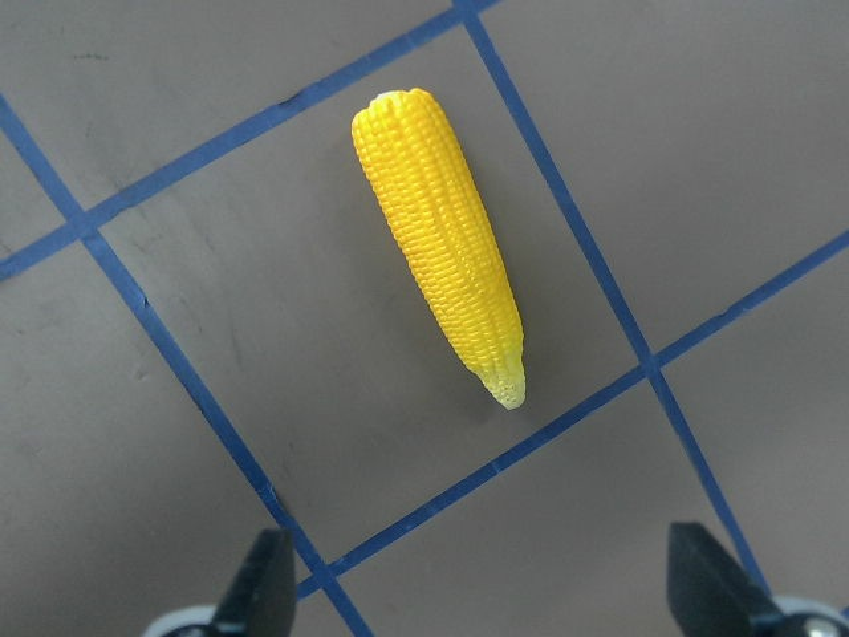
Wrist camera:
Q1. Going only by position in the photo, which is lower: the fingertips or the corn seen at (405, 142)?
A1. The fingertips are lower in the photo.

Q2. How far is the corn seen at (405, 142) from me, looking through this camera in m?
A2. 0.304 meters, roughly.

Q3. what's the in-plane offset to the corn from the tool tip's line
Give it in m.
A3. The offset is 0.024 meters left and 0.130 meters up.

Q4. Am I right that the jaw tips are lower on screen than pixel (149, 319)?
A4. Yes.

